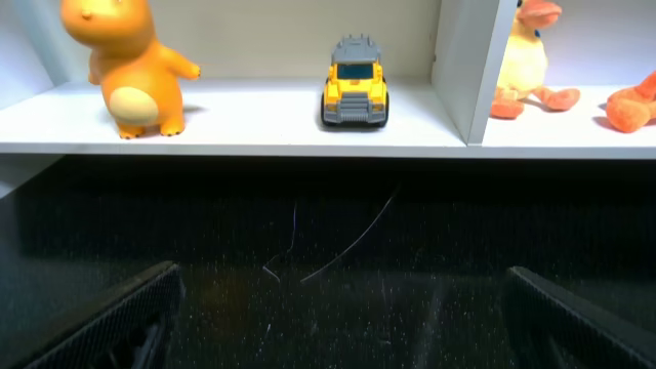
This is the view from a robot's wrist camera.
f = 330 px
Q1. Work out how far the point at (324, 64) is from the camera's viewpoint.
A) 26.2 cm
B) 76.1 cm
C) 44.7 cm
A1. C) 44.7 cm

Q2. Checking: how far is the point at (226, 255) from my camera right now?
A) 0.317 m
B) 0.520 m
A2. A) 0.317 m

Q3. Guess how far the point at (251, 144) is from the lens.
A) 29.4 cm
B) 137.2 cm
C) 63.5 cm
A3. A) 29.4 cm

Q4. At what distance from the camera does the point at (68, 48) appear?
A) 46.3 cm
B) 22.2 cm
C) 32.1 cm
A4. A) 46.3 cm

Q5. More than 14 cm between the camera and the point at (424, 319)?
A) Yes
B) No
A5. A) Yes

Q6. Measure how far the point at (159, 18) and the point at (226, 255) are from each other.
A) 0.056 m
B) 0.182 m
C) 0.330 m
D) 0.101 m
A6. C) 0.330 m

